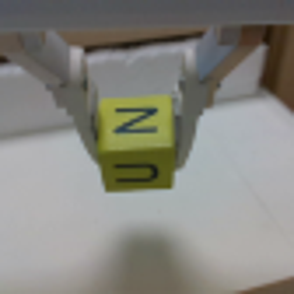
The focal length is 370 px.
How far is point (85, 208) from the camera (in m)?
0.25
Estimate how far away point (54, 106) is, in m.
0.30
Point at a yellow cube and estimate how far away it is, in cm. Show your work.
Position in the image: (138, 138)
Edge pixels: (99, 143), (173, 143)
Apparent span = 173 − 99 = 74 px
Physical span ≈ 3.5 cm
Distance from the camera = focal length × physical span ÷ apparent span = 370 × 3.5 ÷ 74 = 17.5 cm
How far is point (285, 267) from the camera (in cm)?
21.7
